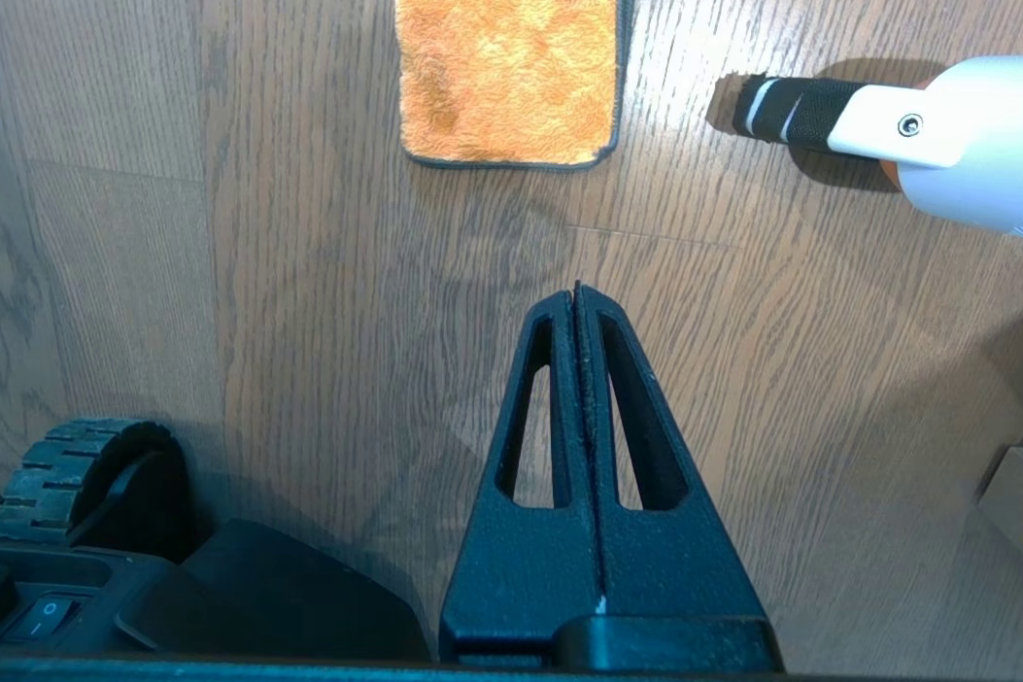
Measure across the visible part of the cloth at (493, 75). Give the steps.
True size ≈ 14.1 cm
Edges: (400, 75), (624, 75)
Size in the image = 624 − 400 = 224 px
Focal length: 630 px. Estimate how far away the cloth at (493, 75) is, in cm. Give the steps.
Distance = focal length × true size / size in the image = 630 × 14.1 / 224 = 39.7 cm
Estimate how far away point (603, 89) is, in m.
0.391
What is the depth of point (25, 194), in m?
0.444
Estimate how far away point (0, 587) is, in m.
0.325
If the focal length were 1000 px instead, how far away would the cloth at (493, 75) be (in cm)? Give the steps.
Distance = focal length × true size / size in the image = 1000 × 14.1 / 224 = 62.9 cm
